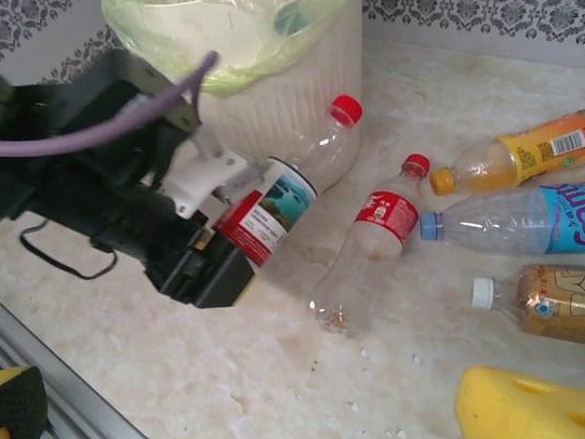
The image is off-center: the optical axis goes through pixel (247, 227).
<question>If the gripper had to move its fingertip point to the blue-labelled bottle, what x, y, z displacement in cm along the camera axes (x forward, y right, z up) would that be?</question>
<answer>(31.4, 28.4, 4.2)</answer>
